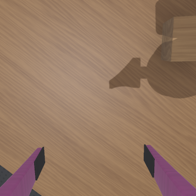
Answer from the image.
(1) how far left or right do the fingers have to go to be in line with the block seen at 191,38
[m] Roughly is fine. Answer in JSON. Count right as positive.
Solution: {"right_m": 0.11}
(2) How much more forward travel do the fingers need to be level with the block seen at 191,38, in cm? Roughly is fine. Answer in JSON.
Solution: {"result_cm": 9}
